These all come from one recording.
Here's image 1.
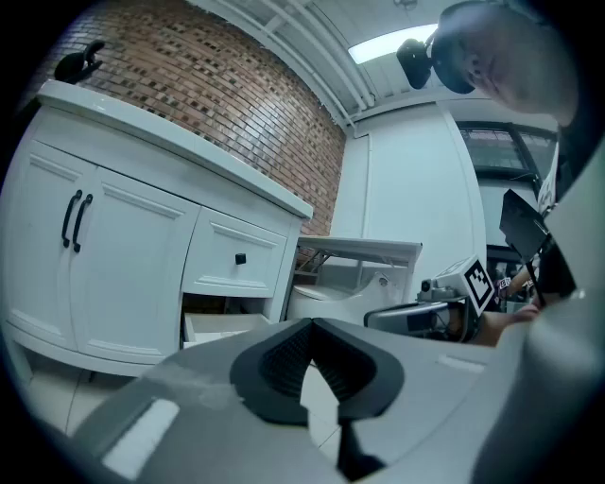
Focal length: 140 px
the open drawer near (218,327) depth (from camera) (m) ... 0.378
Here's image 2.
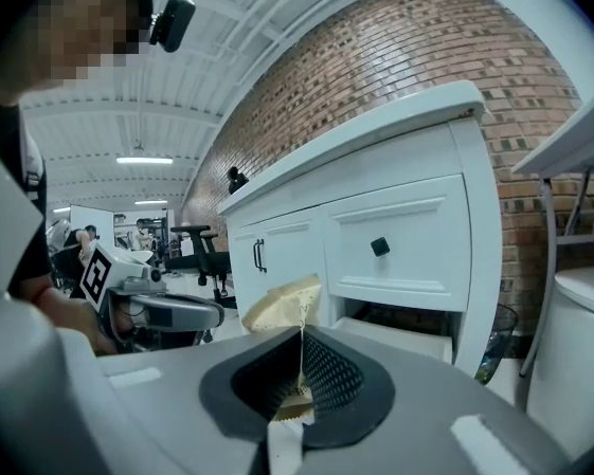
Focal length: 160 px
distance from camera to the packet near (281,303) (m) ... 0.114
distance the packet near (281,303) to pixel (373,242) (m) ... 0.222
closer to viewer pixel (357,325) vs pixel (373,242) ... pixel (373,242)
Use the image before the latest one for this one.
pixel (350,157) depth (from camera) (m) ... 1.446
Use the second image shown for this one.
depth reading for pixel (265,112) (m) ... 1.280
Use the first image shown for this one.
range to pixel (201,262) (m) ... 0.319
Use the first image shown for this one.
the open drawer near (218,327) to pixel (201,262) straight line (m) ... 0.229
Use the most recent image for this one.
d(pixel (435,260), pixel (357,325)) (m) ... 0.249
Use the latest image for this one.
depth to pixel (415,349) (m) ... 0.242
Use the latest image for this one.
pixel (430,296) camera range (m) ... 0.209
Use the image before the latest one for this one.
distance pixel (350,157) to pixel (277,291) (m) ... 1.625
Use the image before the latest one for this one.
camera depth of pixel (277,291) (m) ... 0.489
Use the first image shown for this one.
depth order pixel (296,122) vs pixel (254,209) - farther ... pixel (296,122)
